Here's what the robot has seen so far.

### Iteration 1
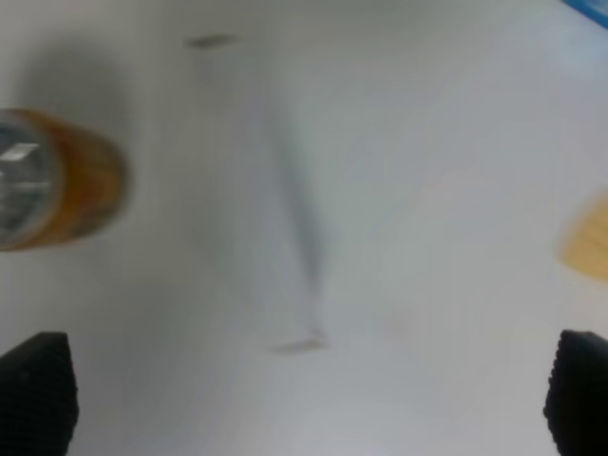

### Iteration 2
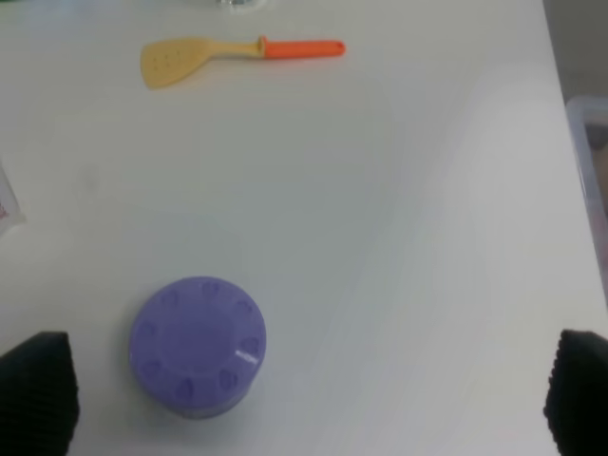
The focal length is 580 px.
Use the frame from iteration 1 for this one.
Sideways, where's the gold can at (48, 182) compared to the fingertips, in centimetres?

left 11.0 cm

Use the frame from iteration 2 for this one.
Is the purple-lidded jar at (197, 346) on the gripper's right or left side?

left

